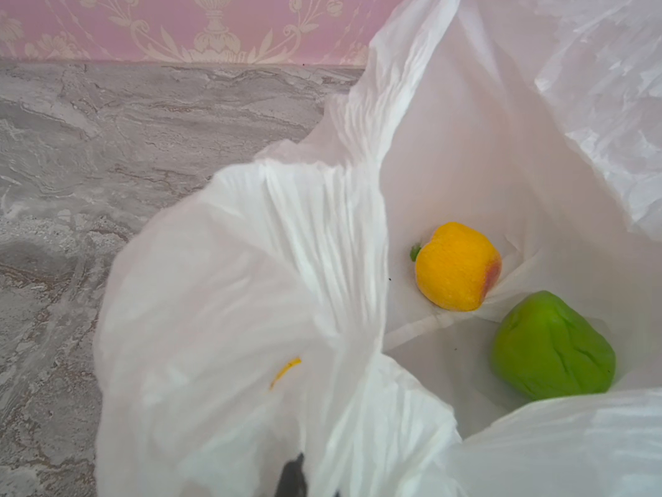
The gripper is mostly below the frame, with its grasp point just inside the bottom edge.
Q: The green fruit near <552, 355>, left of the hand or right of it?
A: Right.
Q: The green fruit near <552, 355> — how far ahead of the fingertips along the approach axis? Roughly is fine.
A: About 15cm along the axis.
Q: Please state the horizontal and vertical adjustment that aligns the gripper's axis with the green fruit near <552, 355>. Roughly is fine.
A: Shift 16cm right and 10cm down.
